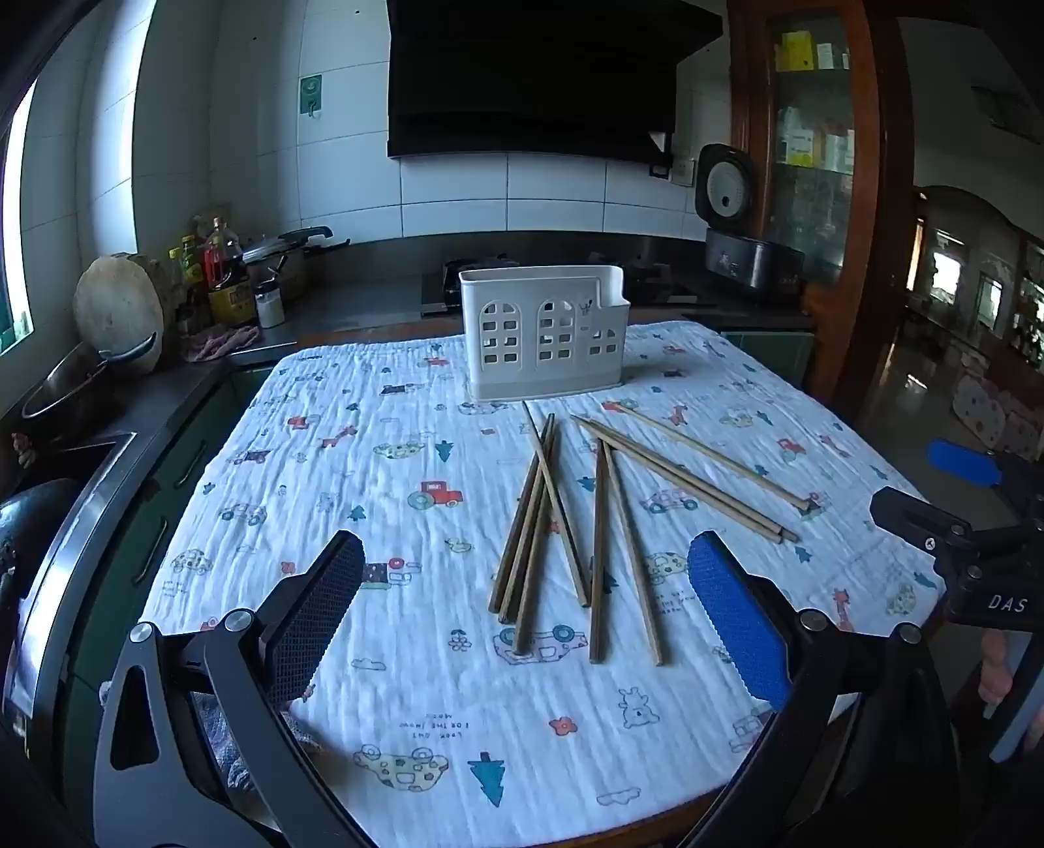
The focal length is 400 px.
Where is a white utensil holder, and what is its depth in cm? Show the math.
Pixel: (545, 340)
Endpoints: (464, 336), (625, 327)
Size in the image = √((625 - 464)² + (336 - 327)²) = 161 px
Real size ≈ 18.8 cm
Distance from the camera = focal length × real size / size in the image = 400 × 18.8 / 161 = 46.7 cm
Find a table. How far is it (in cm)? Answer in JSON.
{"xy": [391, 718], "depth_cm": 16.9}
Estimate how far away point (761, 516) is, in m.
0.288
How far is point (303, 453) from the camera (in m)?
0.371
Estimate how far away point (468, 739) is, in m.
0.163
